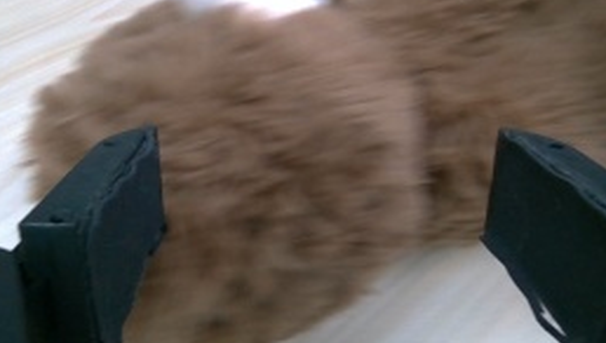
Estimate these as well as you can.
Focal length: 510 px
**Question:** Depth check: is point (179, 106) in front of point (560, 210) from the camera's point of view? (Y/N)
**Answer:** N

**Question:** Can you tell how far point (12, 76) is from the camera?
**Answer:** roughly 24.9 centimetres

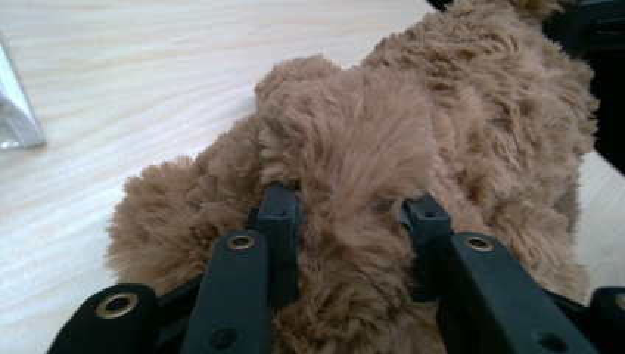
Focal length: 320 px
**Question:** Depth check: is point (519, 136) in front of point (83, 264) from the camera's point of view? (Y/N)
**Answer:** Y

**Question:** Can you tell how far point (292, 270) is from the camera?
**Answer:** roughly 8.0 centimetres

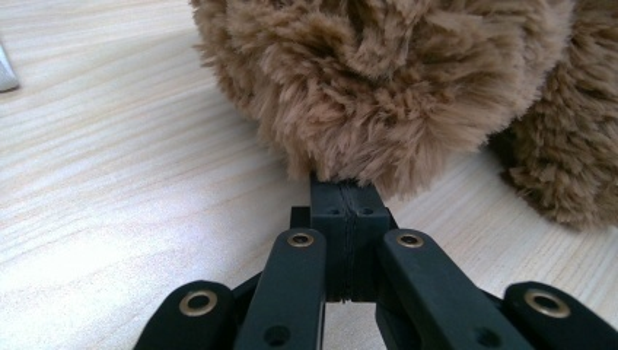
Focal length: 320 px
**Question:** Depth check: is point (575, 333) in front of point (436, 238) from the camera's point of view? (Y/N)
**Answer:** Y

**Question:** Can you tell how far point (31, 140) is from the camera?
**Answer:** roughly 13.0 centimetres

